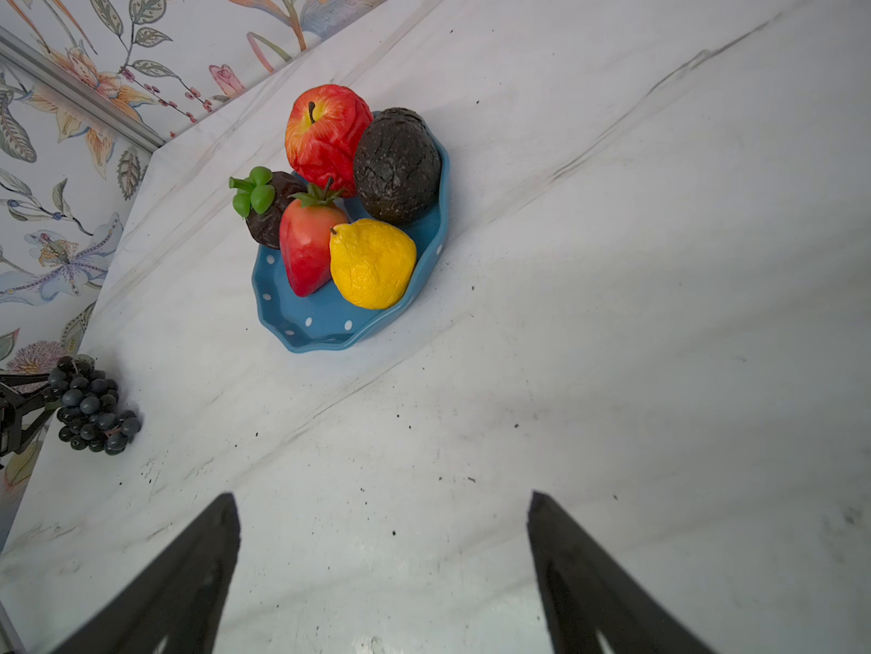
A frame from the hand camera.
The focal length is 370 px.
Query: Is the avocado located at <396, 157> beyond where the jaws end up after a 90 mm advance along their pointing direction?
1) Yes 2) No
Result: 1
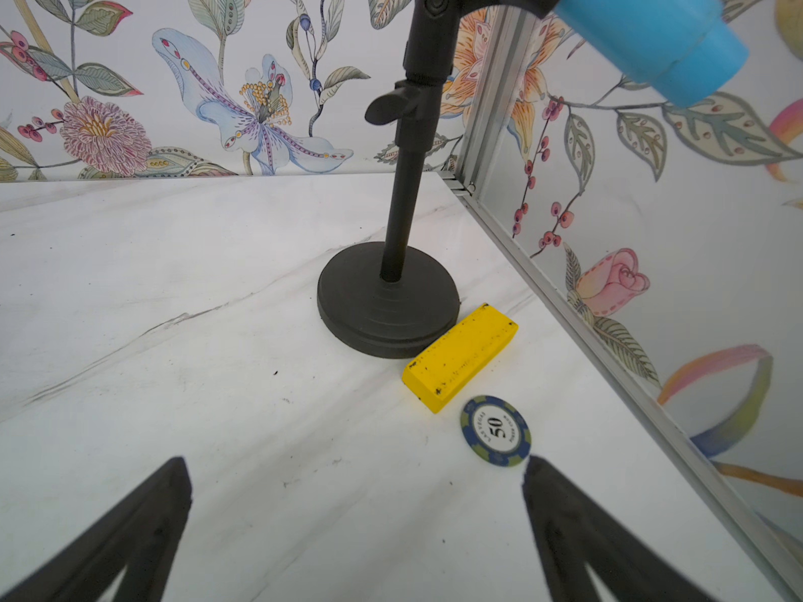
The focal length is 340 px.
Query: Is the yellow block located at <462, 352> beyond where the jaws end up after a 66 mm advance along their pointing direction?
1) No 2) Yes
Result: 2
